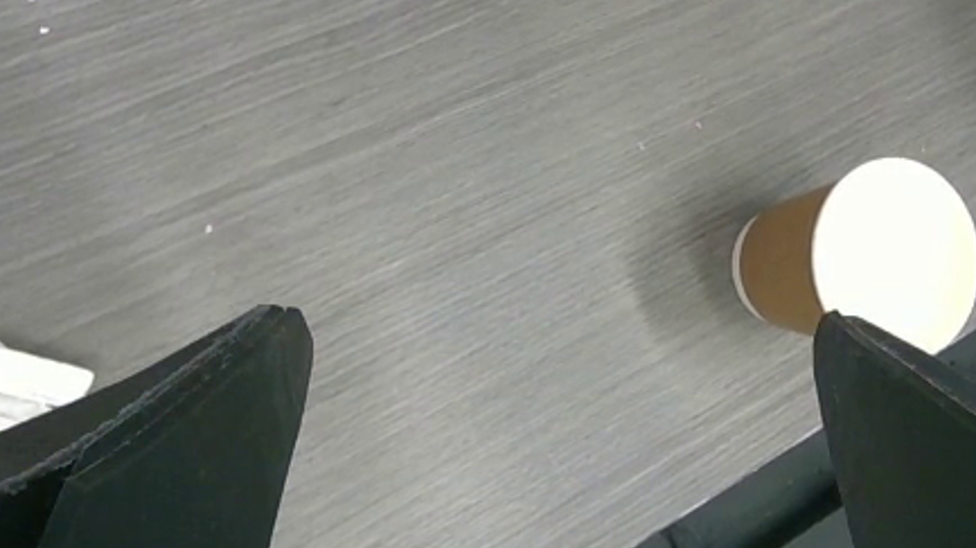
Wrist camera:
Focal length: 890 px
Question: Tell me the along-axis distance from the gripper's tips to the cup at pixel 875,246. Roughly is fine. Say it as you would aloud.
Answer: fifteen centimetres

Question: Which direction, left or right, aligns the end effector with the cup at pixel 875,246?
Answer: right

